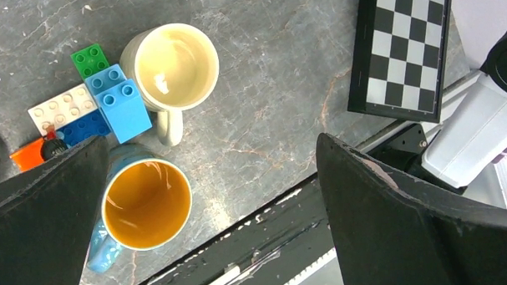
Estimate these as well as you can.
Question: Would the cream ceramic mug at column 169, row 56 have to move rightward in the picture to reach its centre?
(A) no
(B) yes
Answer: (B)

Question: Suppose the green toy block at column 90, row 62 is pushed on its left side, camera view. Does it slide toward the cream ceramic mug?
(A) yes
(B) no
Answer: (A)

